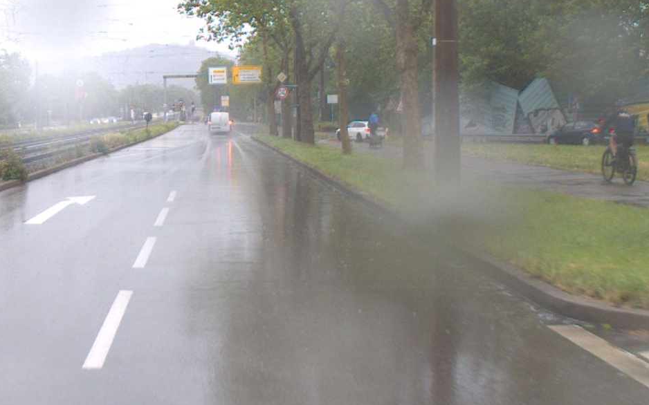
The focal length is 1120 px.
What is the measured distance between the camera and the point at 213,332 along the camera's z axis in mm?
7830

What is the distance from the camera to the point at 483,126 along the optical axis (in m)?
78.1

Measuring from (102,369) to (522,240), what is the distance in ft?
20.9

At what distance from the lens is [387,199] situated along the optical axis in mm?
18941

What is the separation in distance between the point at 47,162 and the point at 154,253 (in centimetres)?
1883

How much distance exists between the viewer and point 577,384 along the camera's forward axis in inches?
359

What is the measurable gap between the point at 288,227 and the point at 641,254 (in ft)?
164

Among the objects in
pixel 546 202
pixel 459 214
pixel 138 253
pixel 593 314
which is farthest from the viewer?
pixel 546 202

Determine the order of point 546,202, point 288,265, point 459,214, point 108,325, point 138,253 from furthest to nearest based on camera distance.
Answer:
point 288,265, point 546,202, point 459,214, point 138,253, point 108,325

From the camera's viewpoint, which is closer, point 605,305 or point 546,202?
point 605,305

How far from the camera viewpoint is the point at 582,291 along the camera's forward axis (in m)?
9.19

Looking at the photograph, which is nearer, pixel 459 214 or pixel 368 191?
pixel 459 214

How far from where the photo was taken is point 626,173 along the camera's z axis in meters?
9.08

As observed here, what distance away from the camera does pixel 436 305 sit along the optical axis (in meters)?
9.15

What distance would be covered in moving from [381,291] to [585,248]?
7.75ft

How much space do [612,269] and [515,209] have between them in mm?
6703

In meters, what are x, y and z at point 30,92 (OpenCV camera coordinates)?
(-4.92, -1.76, 18.33)

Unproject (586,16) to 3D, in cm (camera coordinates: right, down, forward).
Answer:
(286, -196, 1254)

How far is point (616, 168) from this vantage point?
9104mm

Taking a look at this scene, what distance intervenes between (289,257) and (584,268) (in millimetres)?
50895

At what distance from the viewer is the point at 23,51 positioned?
720 inches

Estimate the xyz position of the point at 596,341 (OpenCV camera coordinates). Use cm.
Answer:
(212, 103, 918)

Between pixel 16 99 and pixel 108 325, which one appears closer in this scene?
pixel 108 325
